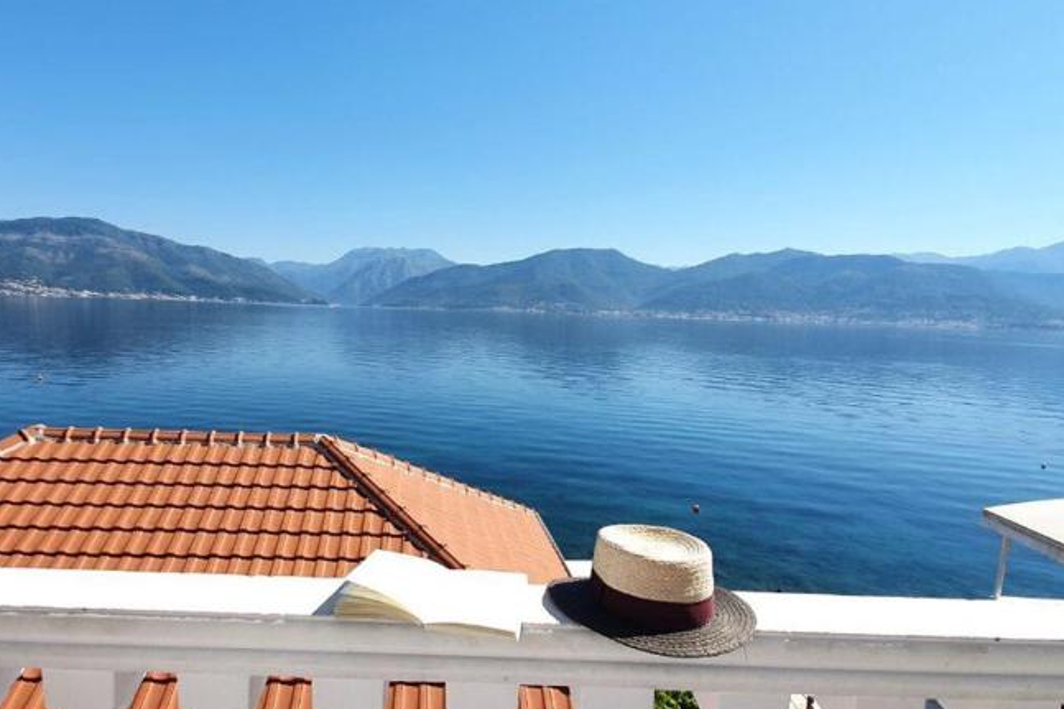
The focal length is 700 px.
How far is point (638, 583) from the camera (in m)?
1.26
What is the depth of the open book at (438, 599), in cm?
126.7
